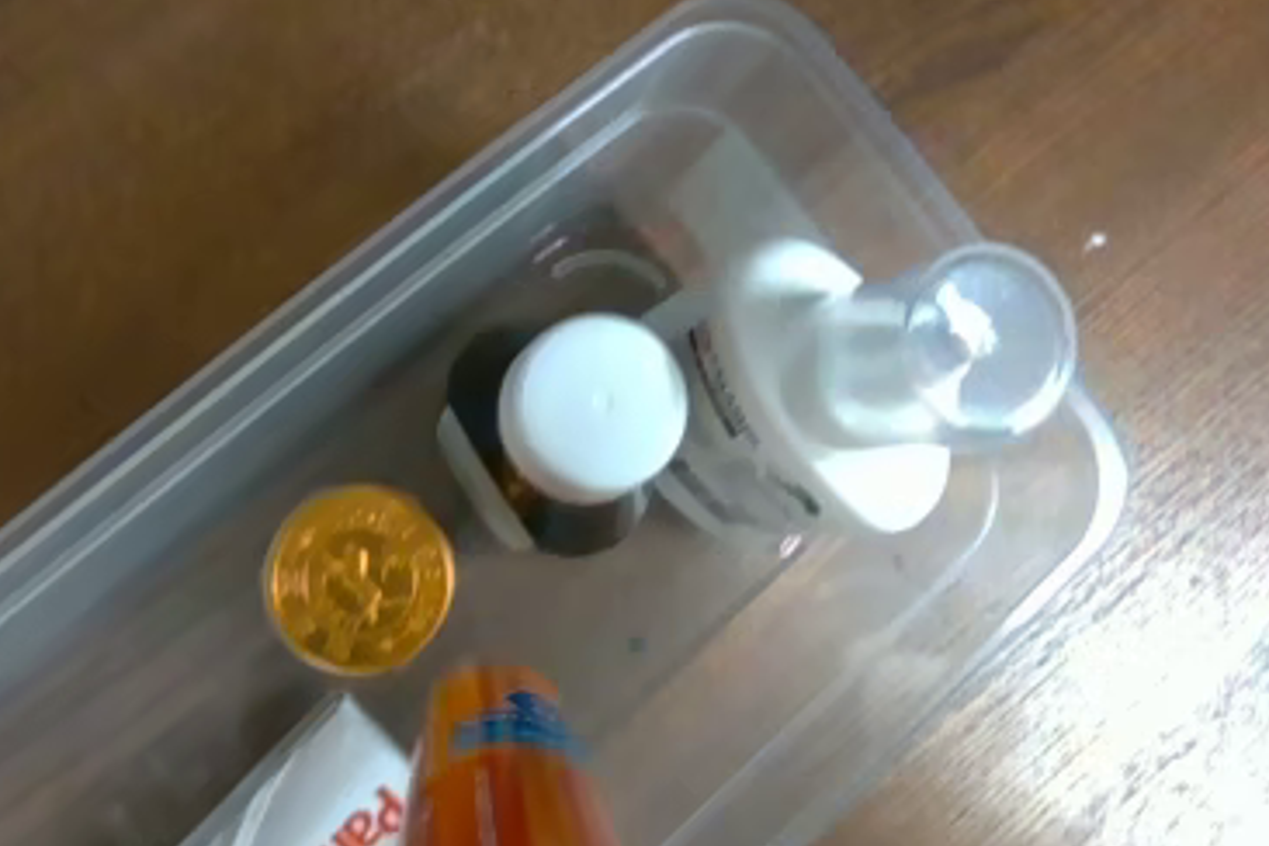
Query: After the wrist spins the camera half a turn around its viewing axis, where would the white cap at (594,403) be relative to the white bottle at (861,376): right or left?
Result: Right.
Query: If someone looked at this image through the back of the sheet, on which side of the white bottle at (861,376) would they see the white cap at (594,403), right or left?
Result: Right.
